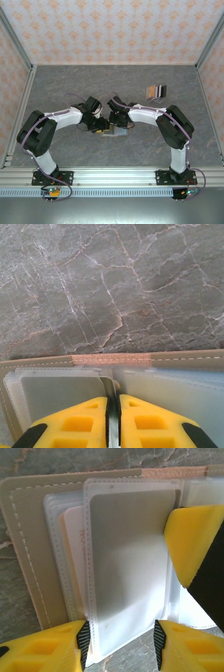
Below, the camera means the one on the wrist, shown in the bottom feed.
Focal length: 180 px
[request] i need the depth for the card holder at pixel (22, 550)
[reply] About 7.3cm.
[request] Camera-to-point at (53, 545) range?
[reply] About 7.6cm.
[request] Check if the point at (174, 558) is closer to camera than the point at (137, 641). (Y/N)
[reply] Y.
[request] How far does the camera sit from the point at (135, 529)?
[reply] About 9.1cm.
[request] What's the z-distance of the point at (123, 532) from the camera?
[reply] About 8.8cm.
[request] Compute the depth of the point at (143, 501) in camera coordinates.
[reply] About 8.8cm.
